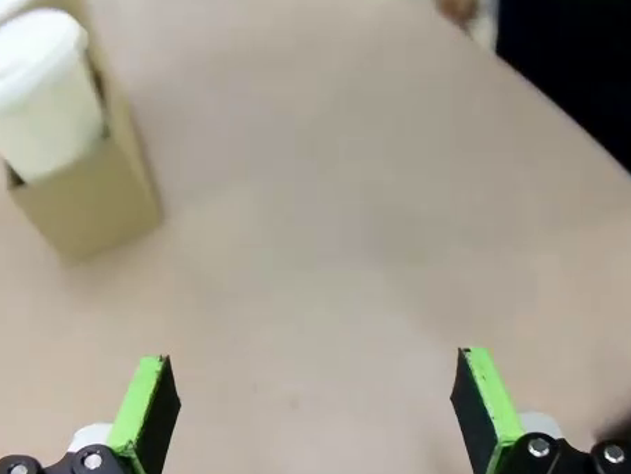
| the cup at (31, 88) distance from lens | 9.4 in |
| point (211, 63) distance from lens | 19.1 in |
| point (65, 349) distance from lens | 12.6 in |
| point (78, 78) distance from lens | 10.8 in |
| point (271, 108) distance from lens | 17.0 in |
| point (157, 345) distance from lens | 12.4 in |
